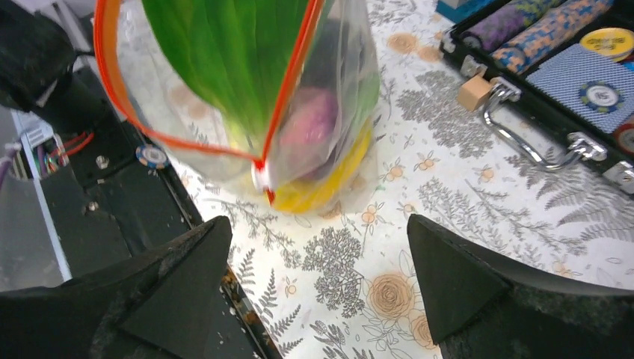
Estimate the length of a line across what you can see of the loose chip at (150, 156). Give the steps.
True size ≈ 4.3 cm
Opposite edges: (137, 146), (165, 167)
Size in pixels = sqrt((165 - 137)^2 + (167 - 146)^2) = 35 px
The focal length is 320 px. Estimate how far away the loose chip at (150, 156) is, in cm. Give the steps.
Depth = focal length * true size / size in pixels = 320 * 4.3 / 35 = 39.3 cm
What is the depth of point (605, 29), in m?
0.379
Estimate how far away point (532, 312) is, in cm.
6.2
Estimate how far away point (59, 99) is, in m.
0.353
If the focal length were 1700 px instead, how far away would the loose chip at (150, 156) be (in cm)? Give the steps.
Depth = focal length * true size / size in pixels = 1700 * 4.3 / 35 = 208.9 cm
